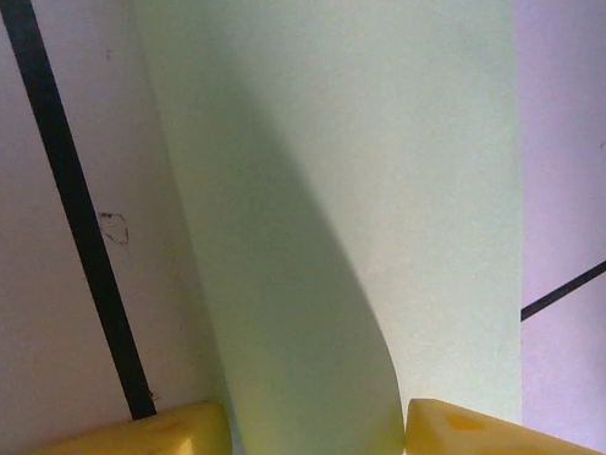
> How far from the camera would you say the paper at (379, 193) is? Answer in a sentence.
In camera coordinates, the paper at (379, 193) has a depth of 3.9 in.
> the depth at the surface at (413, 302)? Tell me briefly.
The depth of the surface at (413, 302) is 4.3 in.
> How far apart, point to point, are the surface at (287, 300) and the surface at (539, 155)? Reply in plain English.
Straight-line distance, the surface at (287, 300) to the surface at (539, 155): 3.3 in.
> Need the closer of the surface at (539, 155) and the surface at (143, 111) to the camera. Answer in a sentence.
Between the surface at (539, 155) and the surface at (143, 111), the one more in the foreground is the surface at (143, 111).
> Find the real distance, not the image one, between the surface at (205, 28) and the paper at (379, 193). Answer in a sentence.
The surface at (205, 28) and the paper at (379, 193) are 1.8 in apart.
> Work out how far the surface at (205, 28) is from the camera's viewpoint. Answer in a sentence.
From where the picture was taken, the surface at (205, 28) is about 3.0 in away.
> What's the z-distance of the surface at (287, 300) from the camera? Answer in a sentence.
The distance from the camera to the surface at (287, 300) comes out to 3.5 in.
